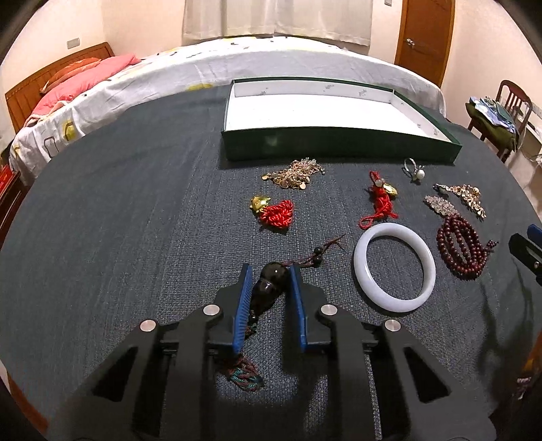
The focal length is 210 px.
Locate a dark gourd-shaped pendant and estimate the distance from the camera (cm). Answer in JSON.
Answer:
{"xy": [269, 287], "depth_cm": 11.3}

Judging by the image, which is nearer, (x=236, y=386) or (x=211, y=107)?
(x=236, y=386)

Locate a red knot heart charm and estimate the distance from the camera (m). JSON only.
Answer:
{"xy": [274, 211], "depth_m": 0.150}

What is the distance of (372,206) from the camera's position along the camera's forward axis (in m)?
0.165

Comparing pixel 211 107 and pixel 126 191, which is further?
pixel 211 107

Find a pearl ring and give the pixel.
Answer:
(415, 171)

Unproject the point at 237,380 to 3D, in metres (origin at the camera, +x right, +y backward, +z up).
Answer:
(-0.018, -0.086, -0.086)

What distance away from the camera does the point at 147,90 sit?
17.55 inches

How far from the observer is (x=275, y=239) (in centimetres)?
14.6

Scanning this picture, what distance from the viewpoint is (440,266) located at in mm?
126

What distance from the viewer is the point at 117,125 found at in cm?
30.4

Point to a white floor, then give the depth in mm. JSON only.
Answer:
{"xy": [338, 112], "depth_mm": 283}

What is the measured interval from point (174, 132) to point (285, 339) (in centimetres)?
27.9

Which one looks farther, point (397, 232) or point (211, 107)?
point (211, 107)

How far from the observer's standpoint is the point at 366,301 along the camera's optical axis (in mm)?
116

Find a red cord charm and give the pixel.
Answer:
(380, 198)

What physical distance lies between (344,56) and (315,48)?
107 mm

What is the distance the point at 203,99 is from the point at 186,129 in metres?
0.132

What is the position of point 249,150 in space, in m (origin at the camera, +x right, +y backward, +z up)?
(-0.020, -0.189, 0.065)

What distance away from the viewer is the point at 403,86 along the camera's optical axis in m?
0.467

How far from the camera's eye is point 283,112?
274 millimetres

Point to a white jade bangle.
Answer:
[394, 266]

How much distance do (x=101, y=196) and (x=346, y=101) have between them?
40.3cm
